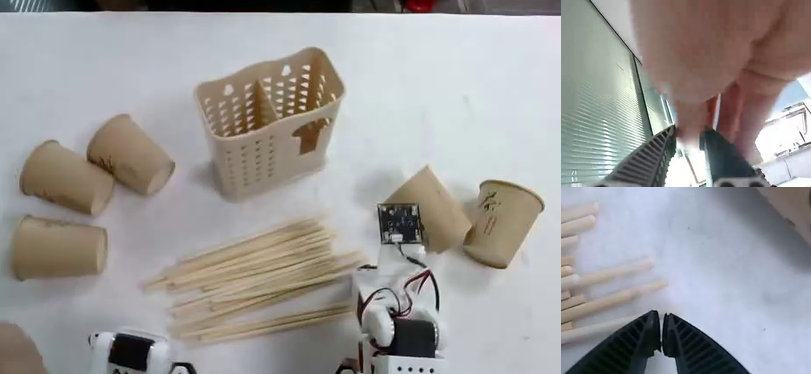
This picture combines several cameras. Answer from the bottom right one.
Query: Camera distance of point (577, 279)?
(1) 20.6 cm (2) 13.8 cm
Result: 2
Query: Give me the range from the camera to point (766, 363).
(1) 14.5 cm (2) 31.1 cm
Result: 1
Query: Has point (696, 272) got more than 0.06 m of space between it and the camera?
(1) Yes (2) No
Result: 1
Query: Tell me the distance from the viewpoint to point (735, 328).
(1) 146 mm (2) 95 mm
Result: 1
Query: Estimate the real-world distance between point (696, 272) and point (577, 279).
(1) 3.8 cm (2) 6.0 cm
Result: 2
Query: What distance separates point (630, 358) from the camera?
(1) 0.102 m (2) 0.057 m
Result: 1
